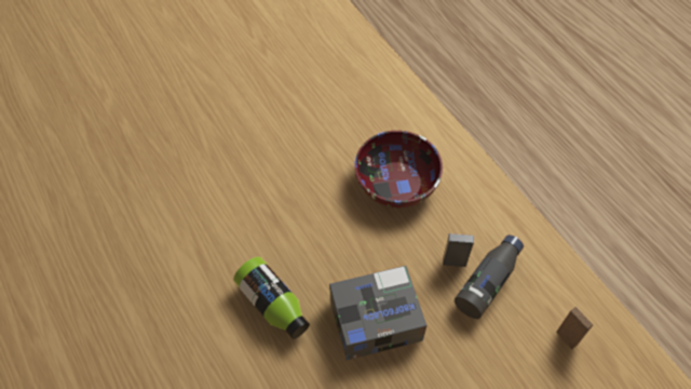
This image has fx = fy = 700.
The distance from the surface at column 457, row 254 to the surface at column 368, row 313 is 16 cm.
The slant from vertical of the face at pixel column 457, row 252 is 0 degrees.
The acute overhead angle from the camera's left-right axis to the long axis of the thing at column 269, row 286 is 50 degrees.
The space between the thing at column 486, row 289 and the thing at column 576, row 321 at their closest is 9 cm.
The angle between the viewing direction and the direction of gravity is 33 degrees.
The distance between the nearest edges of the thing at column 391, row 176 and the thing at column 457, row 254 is 8 cm.
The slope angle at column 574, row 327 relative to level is 90 degrees.
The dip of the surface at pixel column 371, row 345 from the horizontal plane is 89 degrees.
